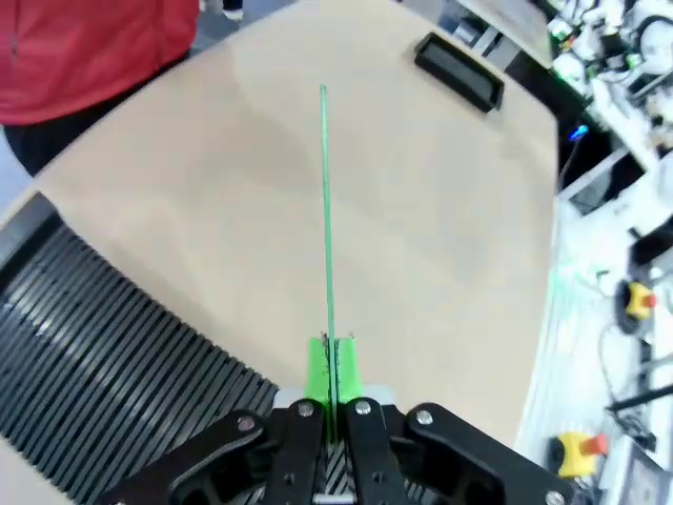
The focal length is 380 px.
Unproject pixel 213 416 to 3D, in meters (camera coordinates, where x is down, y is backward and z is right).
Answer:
(0.119, -0.261, -0.092)

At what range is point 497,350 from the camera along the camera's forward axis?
41.2 centimetres

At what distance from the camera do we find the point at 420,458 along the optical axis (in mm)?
96

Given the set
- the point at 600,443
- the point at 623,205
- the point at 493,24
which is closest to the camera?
the point at 600,443

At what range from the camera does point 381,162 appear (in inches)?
18.61

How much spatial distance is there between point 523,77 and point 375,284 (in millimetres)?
1647

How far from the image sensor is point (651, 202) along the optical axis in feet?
1.981

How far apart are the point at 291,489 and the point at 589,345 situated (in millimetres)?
846

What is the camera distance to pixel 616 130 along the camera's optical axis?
137.0cm

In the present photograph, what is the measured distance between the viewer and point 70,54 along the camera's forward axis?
333mm

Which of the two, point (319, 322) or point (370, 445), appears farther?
point (319, 322)

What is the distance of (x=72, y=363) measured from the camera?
0.233 m

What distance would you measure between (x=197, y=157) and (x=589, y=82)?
6.377 feet

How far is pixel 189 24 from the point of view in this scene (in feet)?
1.564

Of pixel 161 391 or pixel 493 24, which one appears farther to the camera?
pixel 493 24

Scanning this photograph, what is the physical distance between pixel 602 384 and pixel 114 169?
0.943 m

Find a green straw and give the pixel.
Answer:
(325, 210)

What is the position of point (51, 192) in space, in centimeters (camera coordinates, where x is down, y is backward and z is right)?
(-6.6, -30.0, -28.3)
